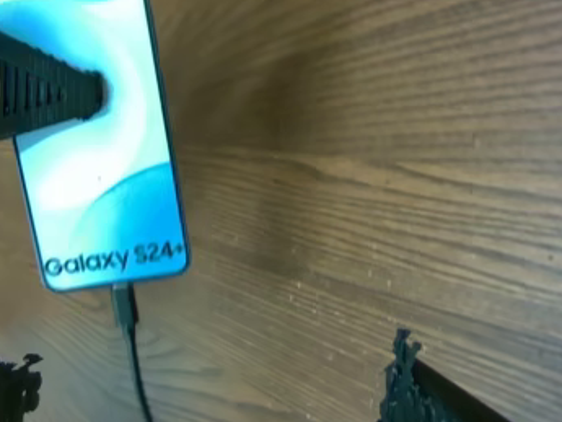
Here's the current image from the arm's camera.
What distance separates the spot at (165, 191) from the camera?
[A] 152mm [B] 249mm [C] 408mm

[B] 249mm

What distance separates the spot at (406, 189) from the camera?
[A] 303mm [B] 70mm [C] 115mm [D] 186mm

[A] 303mm

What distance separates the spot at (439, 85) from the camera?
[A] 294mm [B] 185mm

[A] 294mm

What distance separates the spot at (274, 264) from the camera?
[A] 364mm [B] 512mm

[A] 364mm

